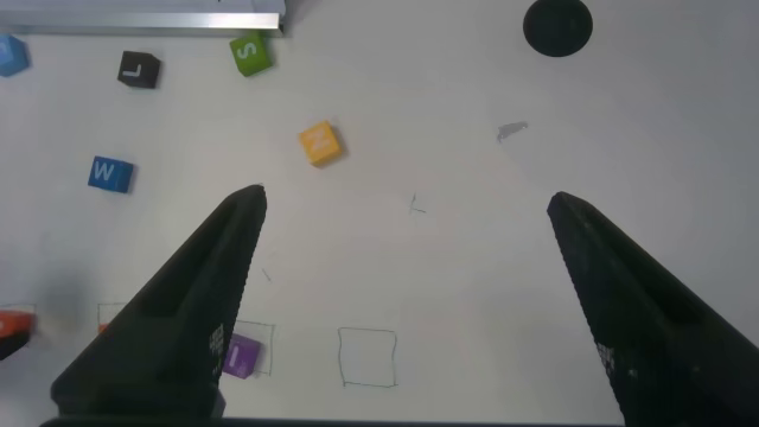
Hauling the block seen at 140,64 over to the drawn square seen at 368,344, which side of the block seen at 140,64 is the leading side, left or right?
right
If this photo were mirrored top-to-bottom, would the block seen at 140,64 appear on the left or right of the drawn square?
left
